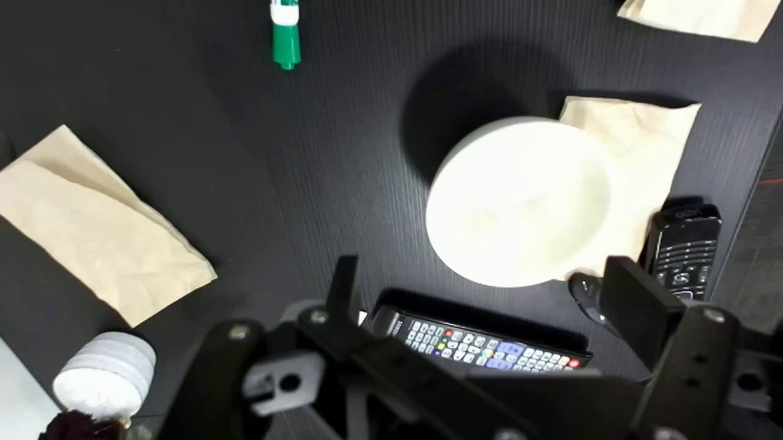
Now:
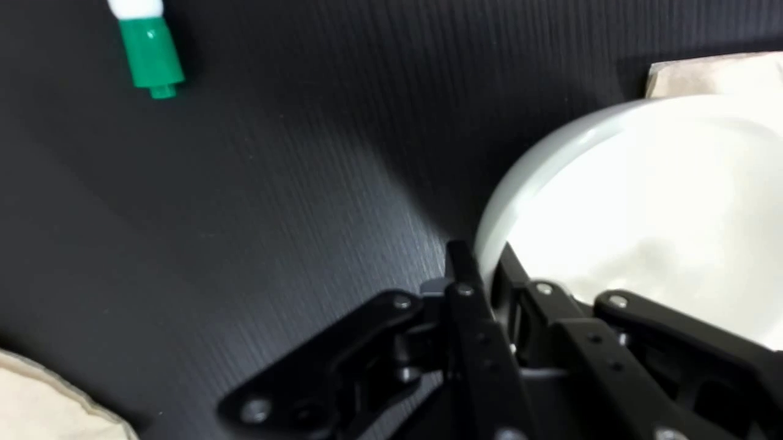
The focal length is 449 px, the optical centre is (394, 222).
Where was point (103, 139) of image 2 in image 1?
[239, 83]
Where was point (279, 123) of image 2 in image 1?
[347, 92]
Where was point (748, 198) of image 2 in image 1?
[595, 182]
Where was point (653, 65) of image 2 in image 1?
[567, 97]
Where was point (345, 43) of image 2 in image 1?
[396, 53]
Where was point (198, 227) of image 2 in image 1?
[283, 145]
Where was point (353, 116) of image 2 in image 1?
[392, 95]
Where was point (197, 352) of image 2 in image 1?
[263, 223]
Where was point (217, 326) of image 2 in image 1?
[280, 208]
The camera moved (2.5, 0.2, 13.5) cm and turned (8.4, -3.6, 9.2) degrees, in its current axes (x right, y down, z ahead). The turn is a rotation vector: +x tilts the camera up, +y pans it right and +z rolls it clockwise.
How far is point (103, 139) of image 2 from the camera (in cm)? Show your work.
In image 1: (239, 83)
Lens distortion: small
Corrected for the turn = (239, 83) rotated by (-8.4, 3.6, -9.2) degrees = (260, 177)
Parallax in x = 260 - 103 = 157 px
Pixels from centre = 260 - 394 = -134 px
Depth = (focal length * move right - pixels from centre * move ahead) / parallax = (449 * 2.5 - (-134) * 13.5) / 157 = (1122.5 - (-1809)) / 157 = 2931.5 / 157 = 18.7 cm
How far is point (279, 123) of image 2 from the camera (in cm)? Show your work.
In image 1: (347, 92)
Lens distortion: small
Corrected for the turn = (347, 92) rotated by (-8.4, 3.6, -9.2) degrees = (362, 168)
Parallax in x = 362 - 279 = 83 px
Pixels from centre = 362 - 394 = -32 px
Depth = (focal length * move right - pixels from centre * move ahead) / parallax = (449 * 2.5 - (-32) * 13.5) / 83 = (1122.5 - (-432)) / 83 = 1554.5 / 83 = 18.7 cm
